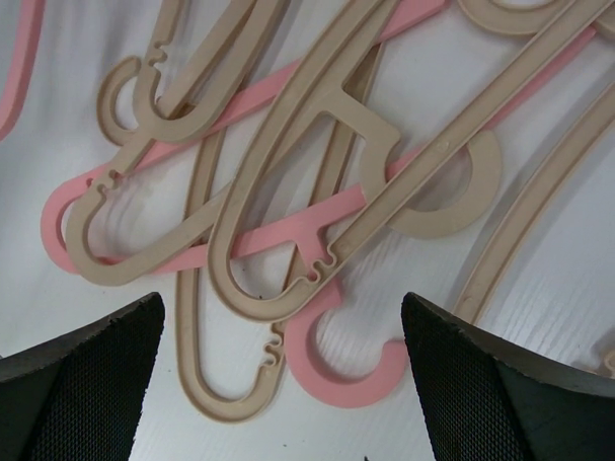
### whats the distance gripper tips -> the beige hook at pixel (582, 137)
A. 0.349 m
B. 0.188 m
B.

